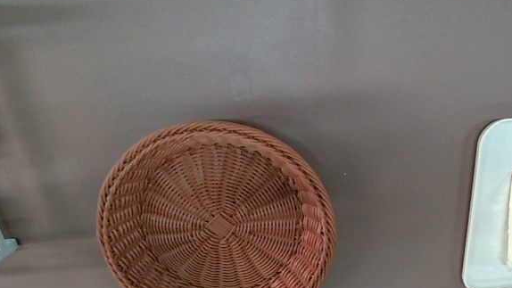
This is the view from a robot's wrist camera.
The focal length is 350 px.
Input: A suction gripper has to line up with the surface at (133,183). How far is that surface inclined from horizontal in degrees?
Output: 59°
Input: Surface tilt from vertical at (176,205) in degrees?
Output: 87°
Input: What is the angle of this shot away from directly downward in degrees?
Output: 14°
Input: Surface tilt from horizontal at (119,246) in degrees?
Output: 59°
